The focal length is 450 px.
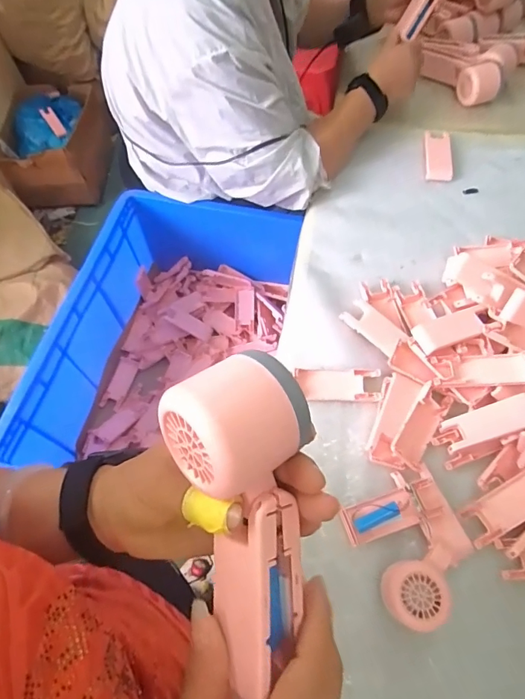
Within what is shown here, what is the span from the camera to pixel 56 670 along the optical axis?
0.716ft

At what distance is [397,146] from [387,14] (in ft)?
0.809

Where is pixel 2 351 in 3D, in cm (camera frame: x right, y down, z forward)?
(-69.0, 0.4, 118.8)

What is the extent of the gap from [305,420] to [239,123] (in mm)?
516

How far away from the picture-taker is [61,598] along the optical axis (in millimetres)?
240

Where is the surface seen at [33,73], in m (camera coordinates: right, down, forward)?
(-0.828, -1.000, 1.617)

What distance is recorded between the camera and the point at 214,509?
0.214 meters

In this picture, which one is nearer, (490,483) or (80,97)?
(490,483)

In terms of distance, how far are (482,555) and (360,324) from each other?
0.944 ft

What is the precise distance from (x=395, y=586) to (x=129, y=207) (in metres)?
0.730

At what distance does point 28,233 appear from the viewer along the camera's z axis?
1.410m

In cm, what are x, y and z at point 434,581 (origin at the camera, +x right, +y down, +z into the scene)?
(15.9, 21.5, 41.4)

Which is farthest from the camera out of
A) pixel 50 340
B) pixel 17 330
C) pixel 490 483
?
pixel 17 330

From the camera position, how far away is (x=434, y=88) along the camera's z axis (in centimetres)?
80.1

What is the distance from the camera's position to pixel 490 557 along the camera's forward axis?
0.460 metres

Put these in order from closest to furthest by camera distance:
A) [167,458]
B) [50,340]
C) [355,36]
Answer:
[167,458] < [50,340] < [355,36]

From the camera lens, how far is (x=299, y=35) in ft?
2.873

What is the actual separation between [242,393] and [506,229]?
0.633 meters

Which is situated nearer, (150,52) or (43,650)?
(43,650)

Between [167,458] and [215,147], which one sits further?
[215,147]

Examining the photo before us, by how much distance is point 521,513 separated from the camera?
460 mm

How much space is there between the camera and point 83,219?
1613mm

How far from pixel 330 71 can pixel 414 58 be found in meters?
0.643
